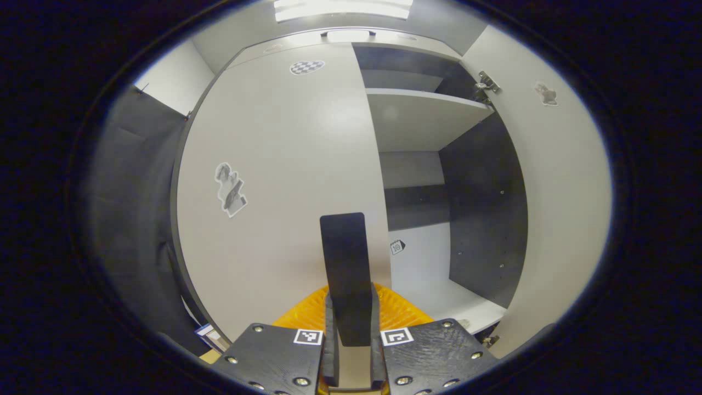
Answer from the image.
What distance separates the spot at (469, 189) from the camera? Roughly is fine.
Approx. 35 centimetres.
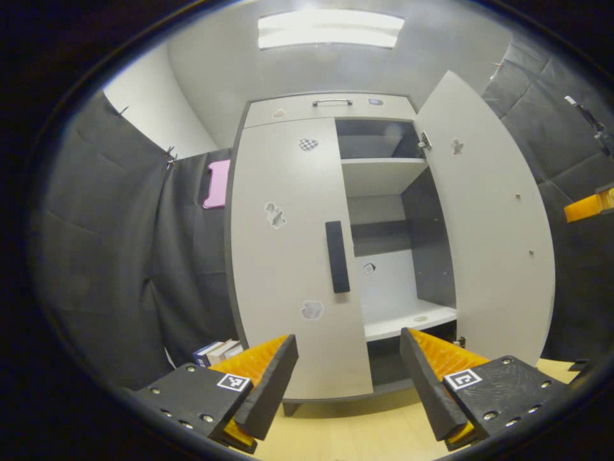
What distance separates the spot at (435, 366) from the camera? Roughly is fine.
Approx. 7 centimetres.
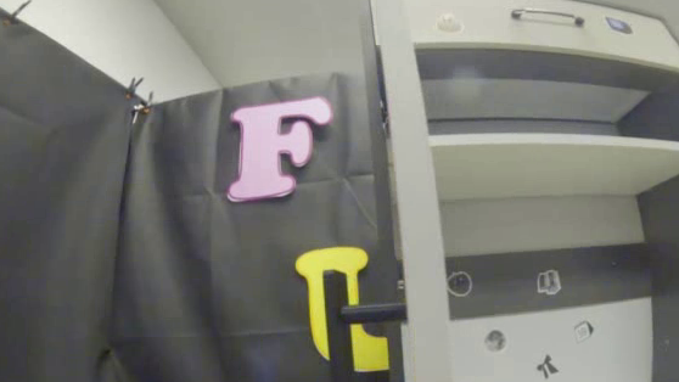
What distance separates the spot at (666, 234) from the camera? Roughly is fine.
Approx. 55 centimetres.
